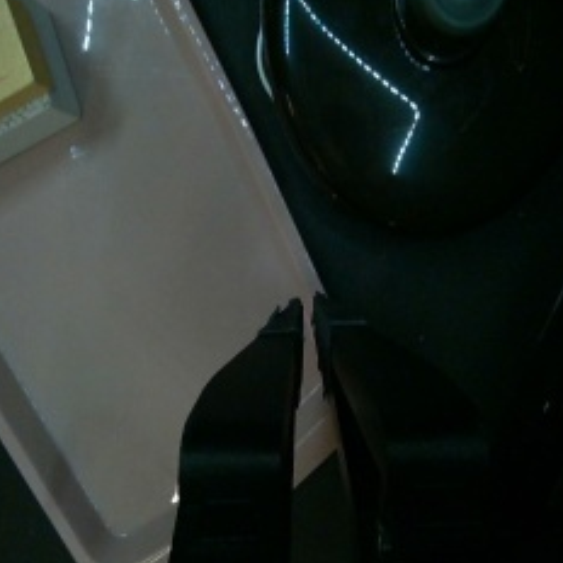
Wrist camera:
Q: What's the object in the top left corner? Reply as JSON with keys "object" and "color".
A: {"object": "block with a grey base", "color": "yellow"}
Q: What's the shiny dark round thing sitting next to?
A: It's next to a pale, shallow tray.
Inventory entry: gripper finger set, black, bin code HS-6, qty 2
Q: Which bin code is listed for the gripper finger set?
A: The gripper finger set is listed under bin code HS-6.
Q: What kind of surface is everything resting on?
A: Everything is resting on a dark, nearly black surface.
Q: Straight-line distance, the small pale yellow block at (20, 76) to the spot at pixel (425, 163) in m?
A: 0.136
